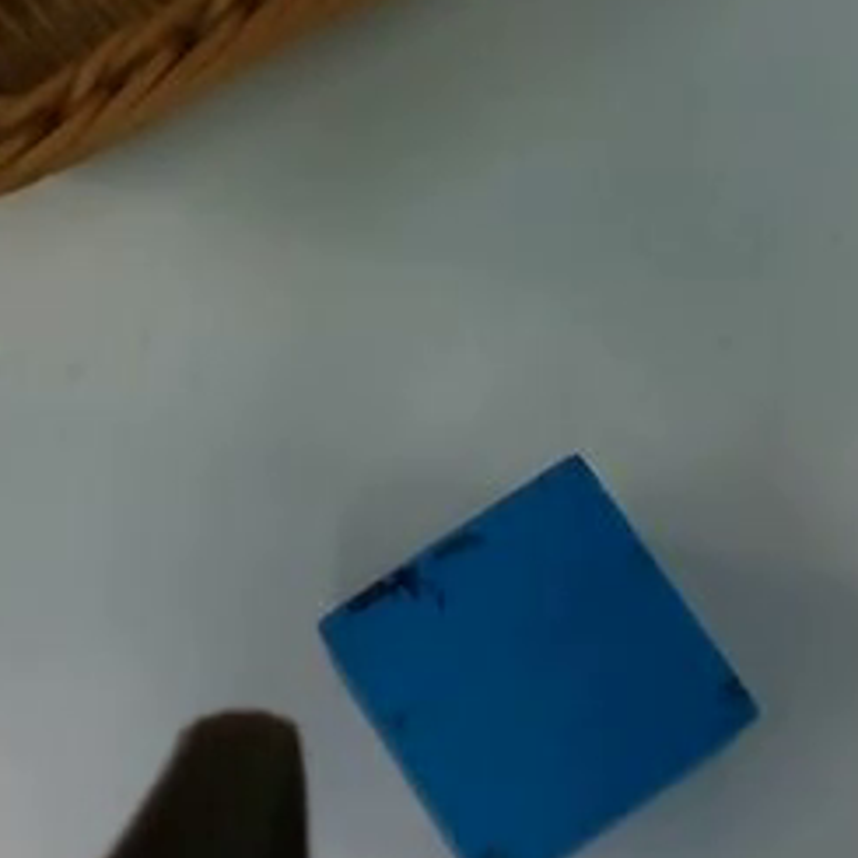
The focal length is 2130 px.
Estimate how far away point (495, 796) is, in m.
0.321
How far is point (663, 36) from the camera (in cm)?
41.2
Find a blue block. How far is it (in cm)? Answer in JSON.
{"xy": [530, 670], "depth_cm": 32.6}
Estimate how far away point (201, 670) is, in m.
0.377
